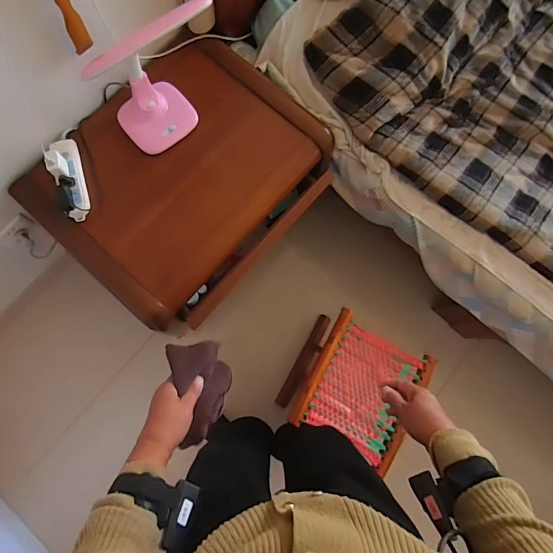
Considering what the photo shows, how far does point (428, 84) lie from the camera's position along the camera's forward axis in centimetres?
91.0

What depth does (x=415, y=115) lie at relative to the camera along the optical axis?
3.099 feet

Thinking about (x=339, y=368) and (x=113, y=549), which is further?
(x=339, y=368)

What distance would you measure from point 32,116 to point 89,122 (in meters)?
0.120

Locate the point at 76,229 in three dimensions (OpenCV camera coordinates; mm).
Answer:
(-417, -100, 797)

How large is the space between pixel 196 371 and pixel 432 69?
0.800 meters

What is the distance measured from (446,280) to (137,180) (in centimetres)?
79.1

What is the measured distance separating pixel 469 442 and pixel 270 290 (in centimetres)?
107.1

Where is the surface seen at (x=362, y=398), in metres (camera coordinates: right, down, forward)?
(0.202, 0.293, 1.046)

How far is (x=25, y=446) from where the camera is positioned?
4.008 feet

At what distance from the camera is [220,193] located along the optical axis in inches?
33.37

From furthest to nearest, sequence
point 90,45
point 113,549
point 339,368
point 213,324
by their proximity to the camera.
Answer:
1. point 213,324
2. point 339,368
3. point 90,45
4. point 113,549

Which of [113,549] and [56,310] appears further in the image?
[56,310]

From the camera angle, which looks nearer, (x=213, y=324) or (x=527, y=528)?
(x=527, y=528)

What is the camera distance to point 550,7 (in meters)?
1.020

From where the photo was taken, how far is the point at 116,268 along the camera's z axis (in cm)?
80.5

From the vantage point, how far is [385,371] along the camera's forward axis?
3.471 feet

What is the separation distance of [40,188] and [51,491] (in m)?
0.990

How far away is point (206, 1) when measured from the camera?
559 mm

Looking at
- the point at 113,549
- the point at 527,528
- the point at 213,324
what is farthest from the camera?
the point at 213,324

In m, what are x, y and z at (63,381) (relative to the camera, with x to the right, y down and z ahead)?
(-0.688, 0.331, 1.253)

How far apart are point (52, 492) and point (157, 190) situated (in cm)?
105.6

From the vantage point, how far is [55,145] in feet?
2.578
